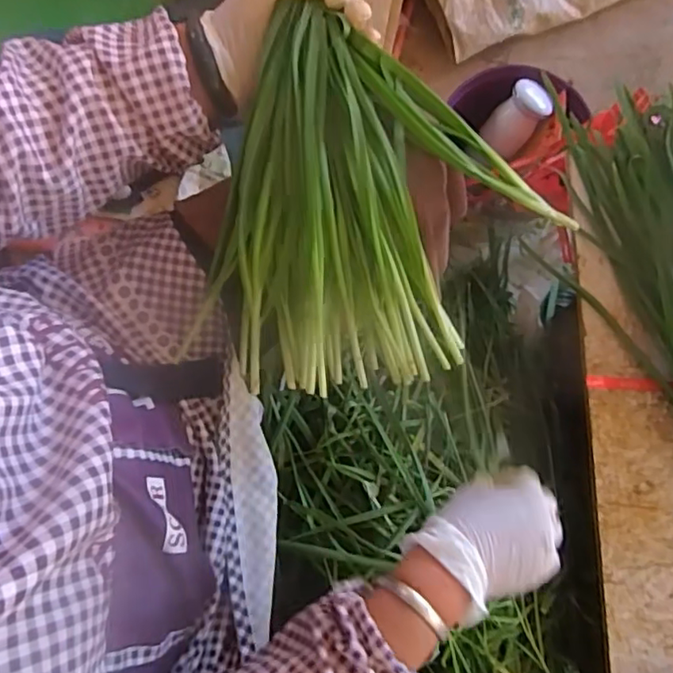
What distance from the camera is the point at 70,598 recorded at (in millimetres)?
279

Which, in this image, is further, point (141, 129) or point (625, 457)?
point (625, 457)

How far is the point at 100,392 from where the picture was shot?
31.1 centimetres

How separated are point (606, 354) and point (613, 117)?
0.304 meters

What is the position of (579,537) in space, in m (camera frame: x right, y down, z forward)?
(0.280, 0.233, 0.663)

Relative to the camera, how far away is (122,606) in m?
0.356

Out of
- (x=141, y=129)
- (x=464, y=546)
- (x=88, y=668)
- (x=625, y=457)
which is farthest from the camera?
(x=625, y=457)

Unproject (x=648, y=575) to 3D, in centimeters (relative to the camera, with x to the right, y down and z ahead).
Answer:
(31.1, 23.9, 56.8)

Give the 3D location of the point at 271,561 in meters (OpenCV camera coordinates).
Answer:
(-0.054, 0.190, 0.492)

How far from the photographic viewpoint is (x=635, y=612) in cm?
56.2

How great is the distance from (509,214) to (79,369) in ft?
2.071

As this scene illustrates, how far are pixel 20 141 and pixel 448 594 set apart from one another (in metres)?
0.405

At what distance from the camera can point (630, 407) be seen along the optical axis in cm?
59.8

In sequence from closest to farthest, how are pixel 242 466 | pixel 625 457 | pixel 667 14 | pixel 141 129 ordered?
pixel 141 129 < pixel 242 466 < pixel 625 457 < pixel 667 14

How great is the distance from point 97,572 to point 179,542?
9.1 centimetres

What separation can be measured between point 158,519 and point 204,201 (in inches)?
9.70

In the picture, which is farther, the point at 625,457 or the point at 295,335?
the point at 625,457

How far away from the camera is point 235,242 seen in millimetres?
442

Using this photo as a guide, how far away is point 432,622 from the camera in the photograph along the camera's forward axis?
0.376 metres

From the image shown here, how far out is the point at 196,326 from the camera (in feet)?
1.573

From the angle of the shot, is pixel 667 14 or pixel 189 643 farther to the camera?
pixel 667 14

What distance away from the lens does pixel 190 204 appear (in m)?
0.480

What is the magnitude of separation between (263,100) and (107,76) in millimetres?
106
